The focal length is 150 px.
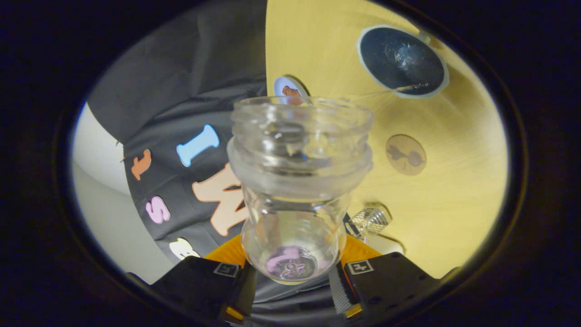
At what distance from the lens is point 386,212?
31.5 cm

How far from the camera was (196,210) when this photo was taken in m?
0.69

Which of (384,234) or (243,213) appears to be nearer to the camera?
(384,234)

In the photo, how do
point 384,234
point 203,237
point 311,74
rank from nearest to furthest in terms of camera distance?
point 311,74
point 384,234
point 203,237

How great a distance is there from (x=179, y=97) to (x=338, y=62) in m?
1.00

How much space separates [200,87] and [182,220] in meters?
0.97

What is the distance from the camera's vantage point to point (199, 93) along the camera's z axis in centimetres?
71.7

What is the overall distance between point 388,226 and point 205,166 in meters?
0.91

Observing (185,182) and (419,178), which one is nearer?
(419,178)

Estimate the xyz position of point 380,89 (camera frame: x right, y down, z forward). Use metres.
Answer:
(0.137, -0.147, 0.175)

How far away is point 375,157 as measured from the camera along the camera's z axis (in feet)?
1.00

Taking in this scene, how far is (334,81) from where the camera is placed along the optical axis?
245mm

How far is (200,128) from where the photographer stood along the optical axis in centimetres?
74.6

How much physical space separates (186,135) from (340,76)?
924 mm

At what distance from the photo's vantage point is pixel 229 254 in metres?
0.09

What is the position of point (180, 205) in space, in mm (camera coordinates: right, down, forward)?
(-692, 253, 685)

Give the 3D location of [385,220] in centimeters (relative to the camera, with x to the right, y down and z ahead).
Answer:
(23.2, 15.2, 30.8)

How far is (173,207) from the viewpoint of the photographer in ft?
2.22

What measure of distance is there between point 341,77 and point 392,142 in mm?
171

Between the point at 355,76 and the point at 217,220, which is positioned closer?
the point at 355,76

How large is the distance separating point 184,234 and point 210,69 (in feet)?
3.84

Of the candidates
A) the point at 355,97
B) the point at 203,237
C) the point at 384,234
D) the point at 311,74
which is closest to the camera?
the point at 355,97

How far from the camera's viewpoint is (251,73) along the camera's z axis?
0.76 meters
